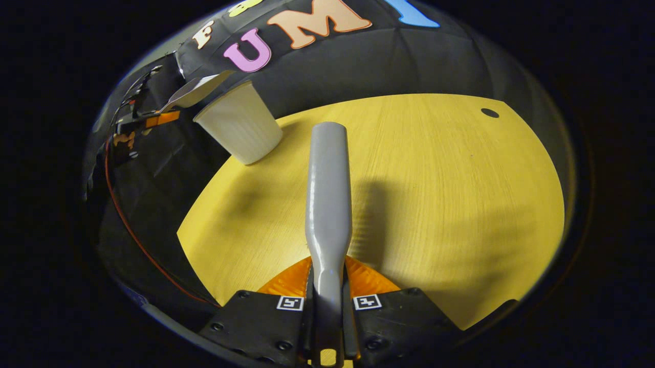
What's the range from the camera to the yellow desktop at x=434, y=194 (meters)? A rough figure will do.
about 0.17 m
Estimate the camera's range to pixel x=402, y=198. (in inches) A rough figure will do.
about 7 in
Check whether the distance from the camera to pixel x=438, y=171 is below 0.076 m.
no
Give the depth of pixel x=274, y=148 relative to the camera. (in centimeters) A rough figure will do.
about 40 cm
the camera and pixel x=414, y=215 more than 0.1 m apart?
yes
